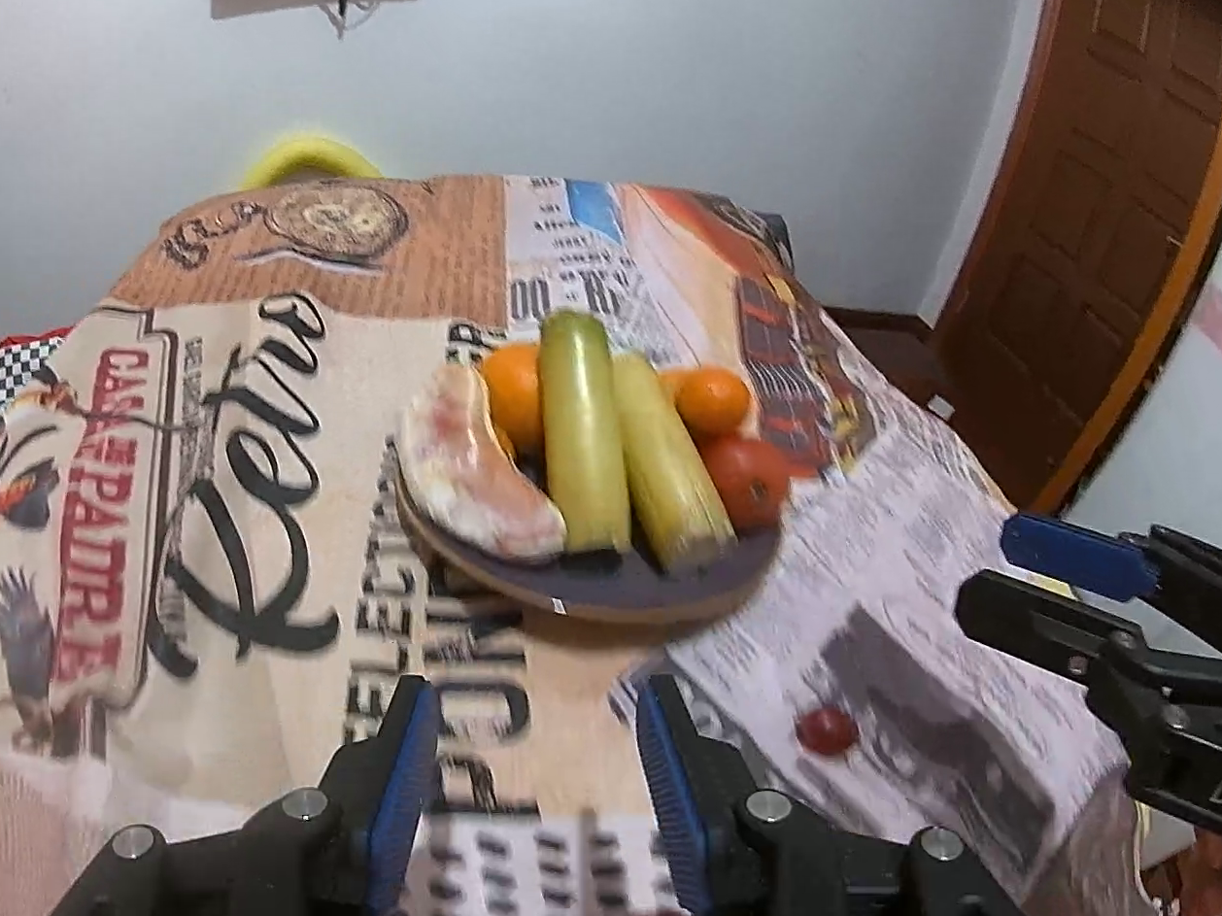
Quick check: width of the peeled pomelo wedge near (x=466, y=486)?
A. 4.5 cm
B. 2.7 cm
A
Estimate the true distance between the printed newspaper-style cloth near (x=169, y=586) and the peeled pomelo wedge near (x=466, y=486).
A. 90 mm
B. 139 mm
B
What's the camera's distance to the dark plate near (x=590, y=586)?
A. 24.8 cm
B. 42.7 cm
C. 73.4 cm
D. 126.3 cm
A
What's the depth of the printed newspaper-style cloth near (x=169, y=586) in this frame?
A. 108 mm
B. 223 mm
B
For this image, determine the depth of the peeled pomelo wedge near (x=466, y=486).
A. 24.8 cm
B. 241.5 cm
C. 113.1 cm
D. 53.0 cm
A
